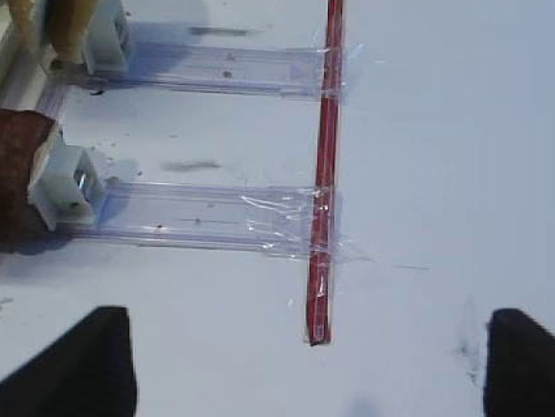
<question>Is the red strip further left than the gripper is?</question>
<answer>No</answer>
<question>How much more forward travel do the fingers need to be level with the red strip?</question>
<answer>10.2 inches</answer>
